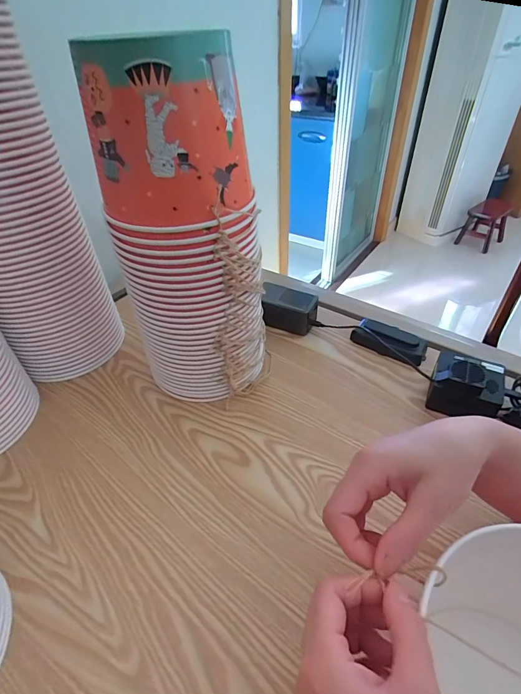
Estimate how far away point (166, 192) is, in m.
0.34
